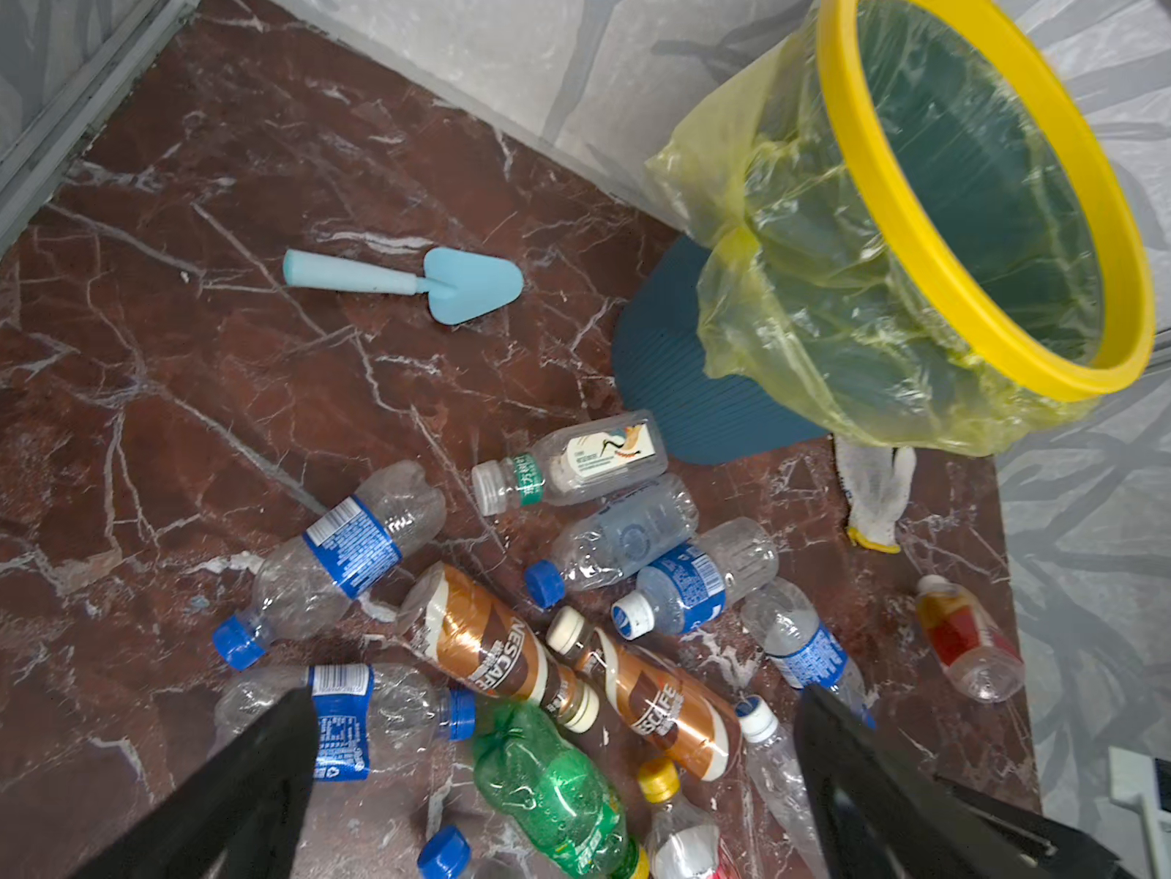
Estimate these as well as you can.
If depth keying removed only the more distant of the trowel and the blue cap at (448, 847), would the blue cap at (448, 847) stay in the picture?
yes
If the blue-capped bottle at (326, 565) and the green bottle at (540, 782) traded places, would the blue-capped bottle at (326, 565) then be on the right or left of the green bottle at (540, 782) in the photo?
right
Ignoring the half of the frame that the blue-capped bottle at (326, 565) is in, which half remains to look at, right or left?
right
